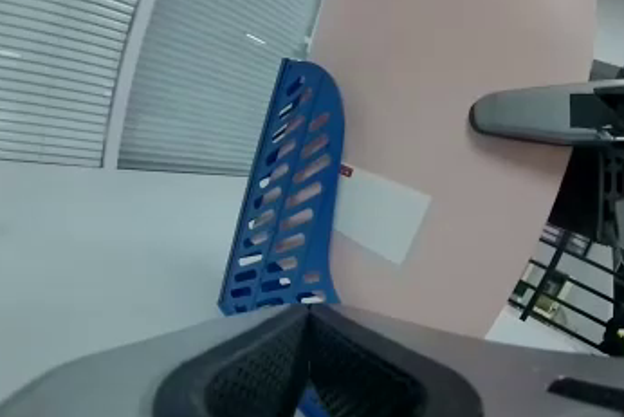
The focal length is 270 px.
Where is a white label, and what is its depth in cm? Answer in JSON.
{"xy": [381, 219], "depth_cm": 19.8}
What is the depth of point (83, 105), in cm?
54.1
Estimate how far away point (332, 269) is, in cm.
22.1
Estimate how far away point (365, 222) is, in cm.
20.6
